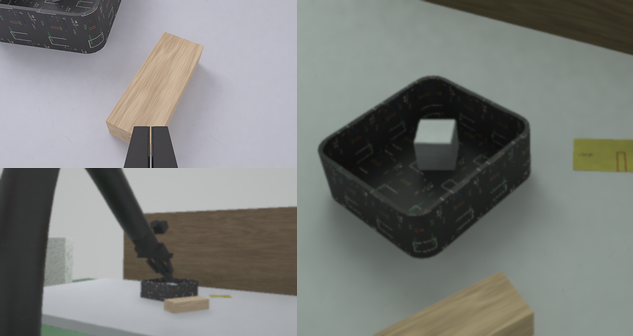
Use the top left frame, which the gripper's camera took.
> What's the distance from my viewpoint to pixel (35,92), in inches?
The camera is 10.6 inches from pixel (35,92).
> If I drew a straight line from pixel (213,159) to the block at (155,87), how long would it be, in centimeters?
Looks like 9.3 centimeters.
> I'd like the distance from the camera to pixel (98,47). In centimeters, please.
30.1 centimeters.
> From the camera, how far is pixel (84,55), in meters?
Close to 0.301 meters.
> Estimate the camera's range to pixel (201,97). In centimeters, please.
Approximately 26.9 centimeters.
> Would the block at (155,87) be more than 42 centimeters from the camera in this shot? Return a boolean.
False
